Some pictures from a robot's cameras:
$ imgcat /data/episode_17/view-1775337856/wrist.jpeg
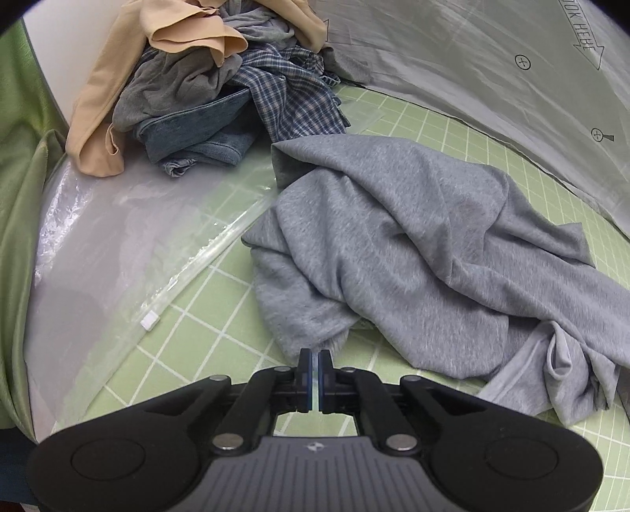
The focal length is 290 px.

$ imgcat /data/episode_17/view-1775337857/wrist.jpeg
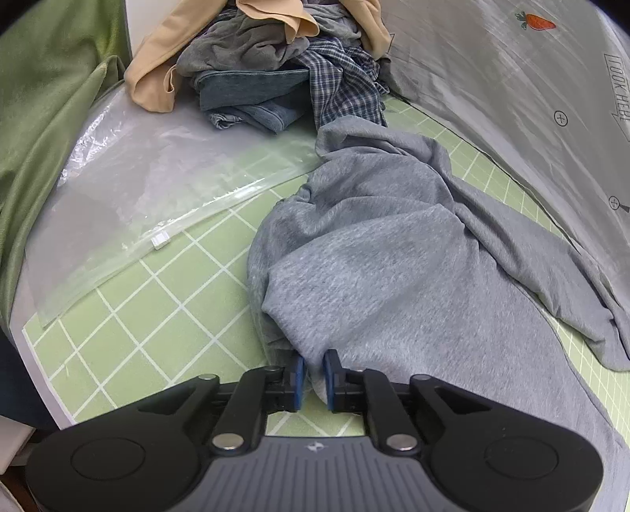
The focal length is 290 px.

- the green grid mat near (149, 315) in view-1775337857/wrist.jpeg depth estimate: 0.203 m
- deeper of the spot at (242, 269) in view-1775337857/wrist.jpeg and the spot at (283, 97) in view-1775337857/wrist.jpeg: The spot at (283, 97) in view-1775337857/wrist.jpeg
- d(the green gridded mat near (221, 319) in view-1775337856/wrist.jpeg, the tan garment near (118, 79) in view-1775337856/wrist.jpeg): 0.376 m
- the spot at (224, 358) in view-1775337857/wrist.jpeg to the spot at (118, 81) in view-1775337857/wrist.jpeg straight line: 0.453 m
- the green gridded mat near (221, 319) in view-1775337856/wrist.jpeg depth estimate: 0.227 m
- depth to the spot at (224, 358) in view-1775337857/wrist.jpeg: 0.202 m
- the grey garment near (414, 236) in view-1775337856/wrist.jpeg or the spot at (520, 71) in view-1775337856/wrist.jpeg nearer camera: The grey garment near (414, 236) in view-1775337856/wrist.jpeg
